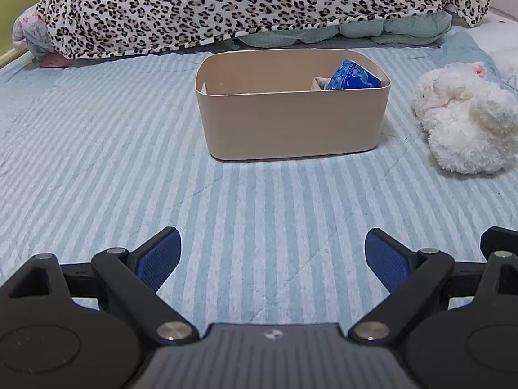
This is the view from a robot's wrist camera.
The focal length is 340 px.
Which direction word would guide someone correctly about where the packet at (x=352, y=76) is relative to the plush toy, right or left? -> left
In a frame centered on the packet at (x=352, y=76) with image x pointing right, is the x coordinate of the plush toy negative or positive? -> positive
